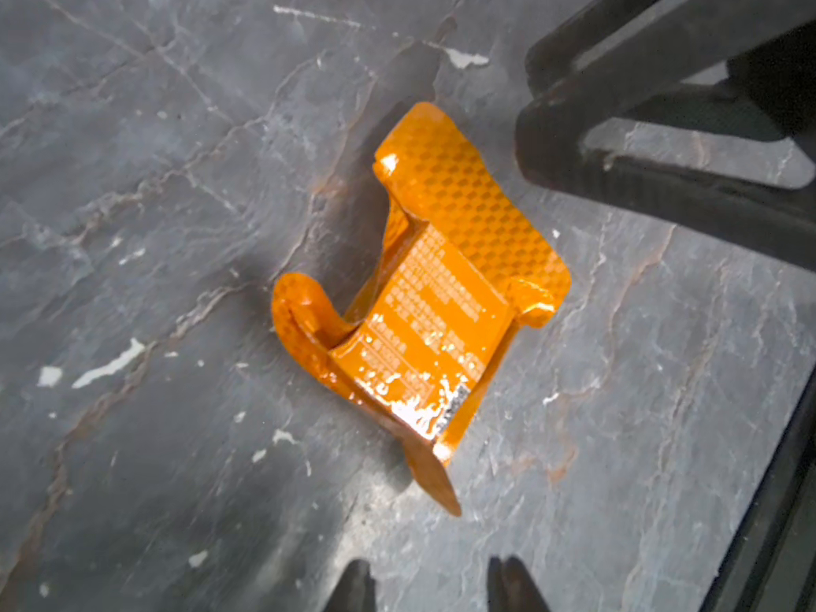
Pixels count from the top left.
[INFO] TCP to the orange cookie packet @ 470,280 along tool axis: 2 inches
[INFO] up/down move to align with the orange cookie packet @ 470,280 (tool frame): up: 1 inch
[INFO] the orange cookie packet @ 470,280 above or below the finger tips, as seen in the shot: above
